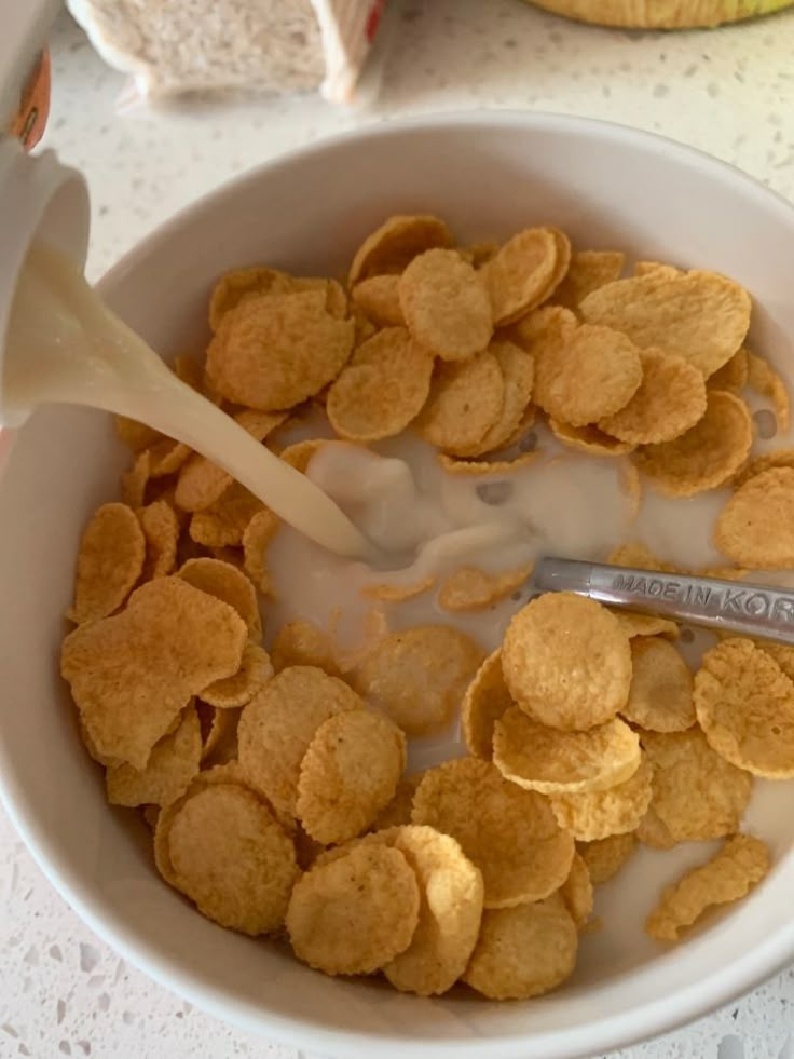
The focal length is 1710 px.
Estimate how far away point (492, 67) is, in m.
0.35
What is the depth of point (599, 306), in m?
0.30
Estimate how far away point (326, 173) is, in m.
0.30
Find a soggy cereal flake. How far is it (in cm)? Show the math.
Pixel: (149, 664)
Opposite edges: (86, 724), (218, 599)
Span in the image = sqrt((218 - 86)^2 + (724 - 599)^2) = 182 px
Real span: about 3.0 cm
Distance from the camera = focal length * real span / span in the image = 1710 * 3.0 / 182 = 28.2 cm
